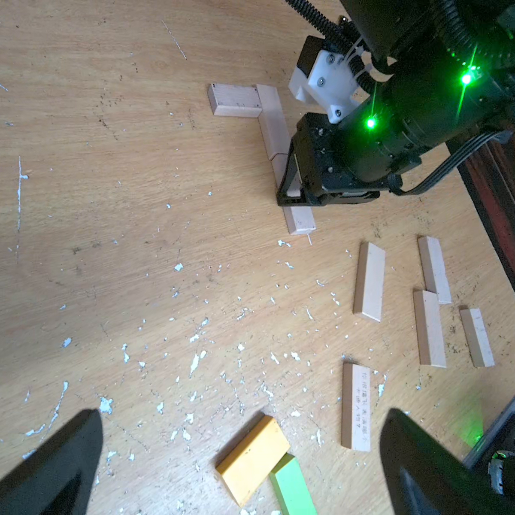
Please estimate how far the yellow block at [252, 460] lies ahead of the gripper tips along its pointing axis. I need it in cm. Roughly is fine.
About 8 centimeters
Please estimate how far the green block at [286, 474] lies ahead of the gripper tips along its pointing axis. I need it in cm. Roughly is fine.
About 8 centimeters
the move, not forward, that aims the claw at the yellow block at [252, 460] in cm? Roughly is fine.
1 centimeter to the right / 15 centimeters down
Is the green block at [286, 474] left or right of the robot hand?
Right
